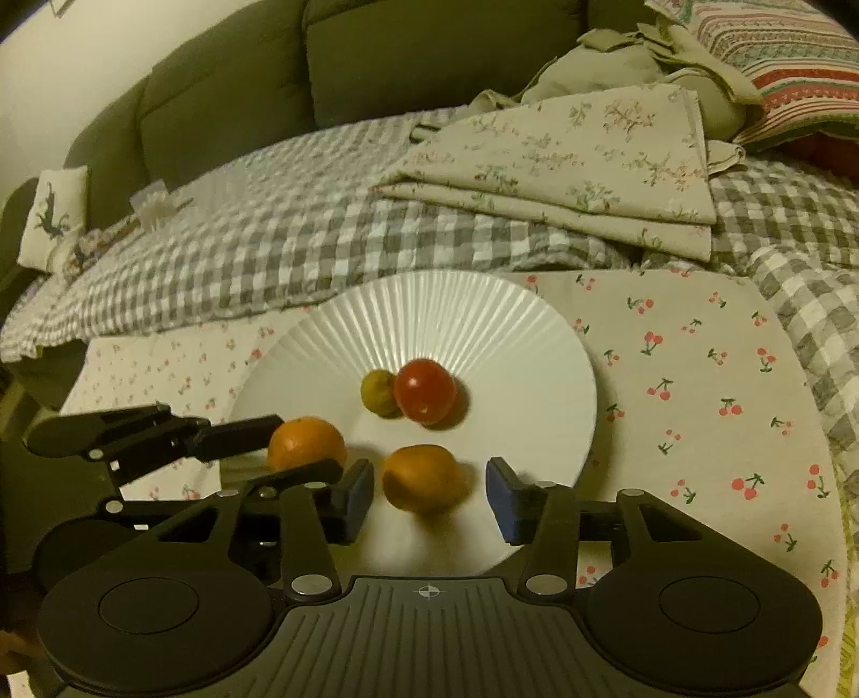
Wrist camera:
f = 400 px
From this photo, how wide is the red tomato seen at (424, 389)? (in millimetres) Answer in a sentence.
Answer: Measured across, the red tomato seen at (424, 389) comes to 35 millimetres.
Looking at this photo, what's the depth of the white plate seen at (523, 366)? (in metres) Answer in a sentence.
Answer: The white plate seen at (523, 366) appears at a camera distance of 0.216 metres.
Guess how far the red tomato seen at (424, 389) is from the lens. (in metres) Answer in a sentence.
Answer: From the viewpoint of this photo, the red tomato seen at (424, 389) is 0.214 metres away.
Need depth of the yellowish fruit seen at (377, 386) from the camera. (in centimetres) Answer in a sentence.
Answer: Looking through the camera, the yellowish fruit seen at (377, 386) is about 23.2 centimetres away.
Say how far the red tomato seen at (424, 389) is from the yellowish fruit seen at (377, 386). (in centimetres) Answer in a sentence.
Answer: In the real scene, the red tomato seen at (424, 389) and the yellowish fruit seen at (377, 386) are separated by 3.4 centimetres, point to point.
